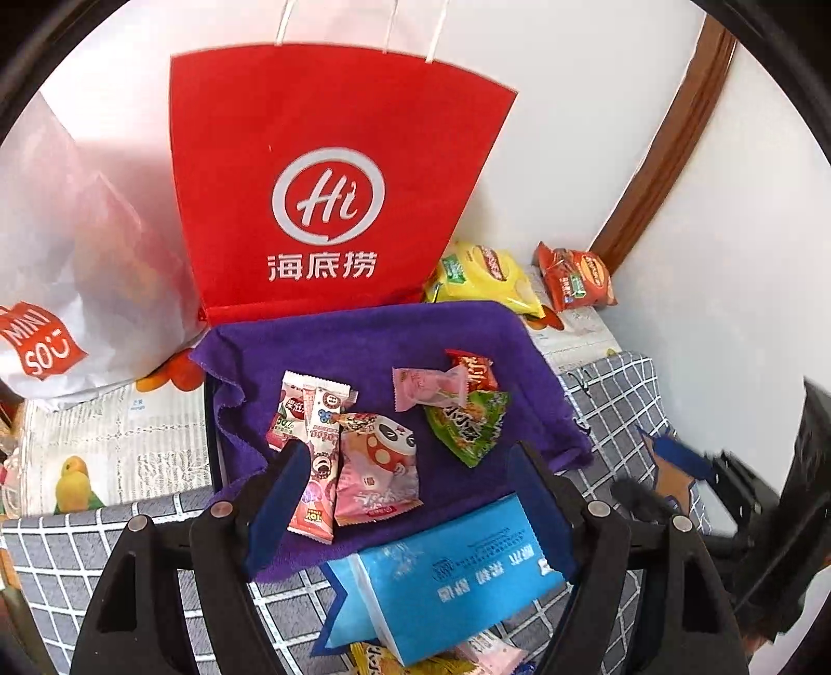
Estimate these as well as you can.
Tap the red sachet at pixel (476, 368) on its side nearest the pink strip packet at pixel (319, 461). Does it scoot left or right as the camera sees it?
Right
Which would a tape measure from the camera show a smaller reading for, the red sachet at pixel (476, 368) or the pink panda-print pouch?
The pink panda-print pouch
